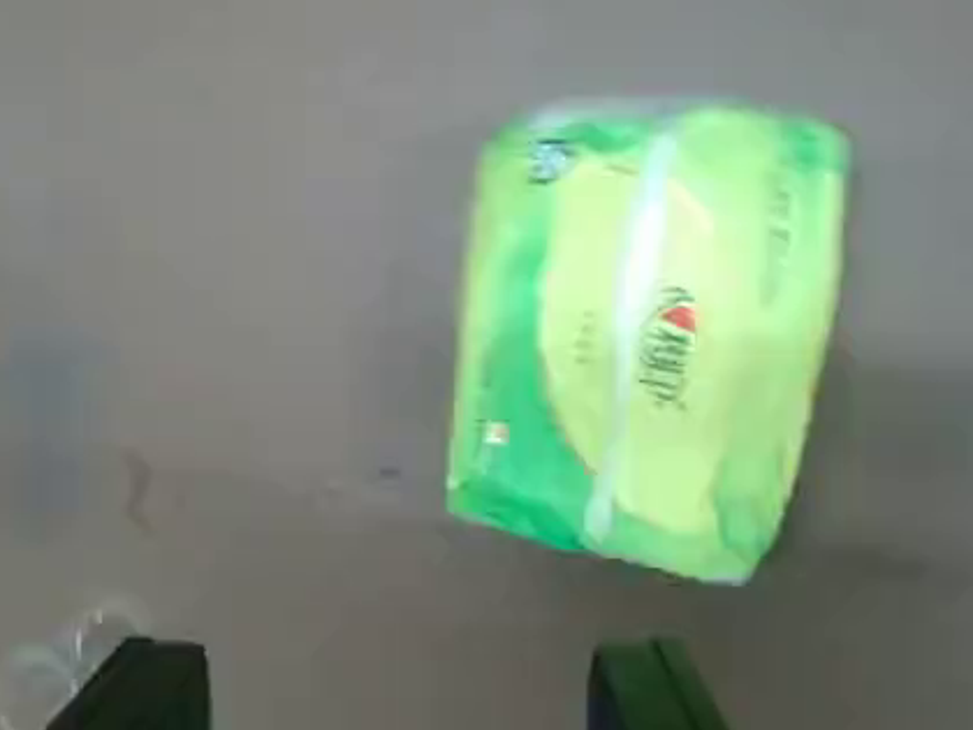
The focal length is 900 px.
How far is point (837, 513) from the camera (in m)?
0.301
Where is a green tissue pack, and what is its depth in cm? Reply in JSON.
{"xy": [652, 269], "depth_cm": 25.0}
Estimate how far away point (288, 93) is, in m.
0.335
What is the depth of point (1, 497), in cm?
38.4
